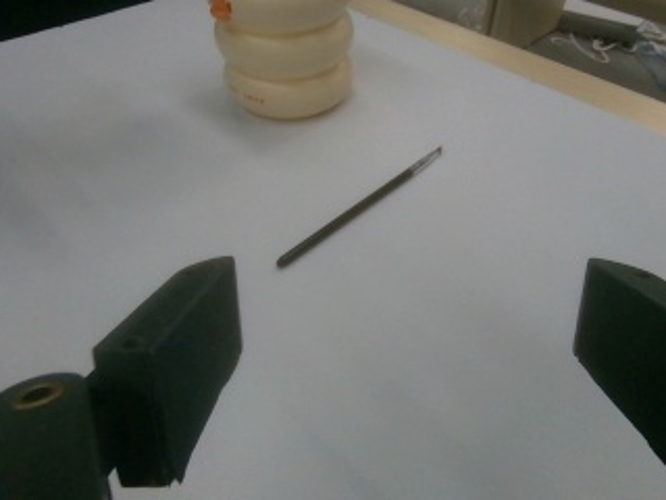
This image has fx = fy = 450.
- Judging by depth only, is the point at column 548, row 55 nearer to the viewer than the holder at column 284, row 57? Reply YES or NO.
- NO.
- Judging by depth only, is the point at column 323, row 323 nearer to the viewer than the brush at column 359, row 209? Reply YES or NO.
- YES.
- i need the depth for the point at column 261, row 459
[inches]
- Approx. 7.6 inches.
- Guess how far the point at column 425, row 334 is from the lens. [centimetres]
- Approx. 22.9 centimetres.
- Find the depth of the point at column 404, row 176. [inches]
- Approx. 12.1 inches.
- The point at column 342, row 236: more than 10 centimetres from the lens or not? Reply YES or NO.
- YES.
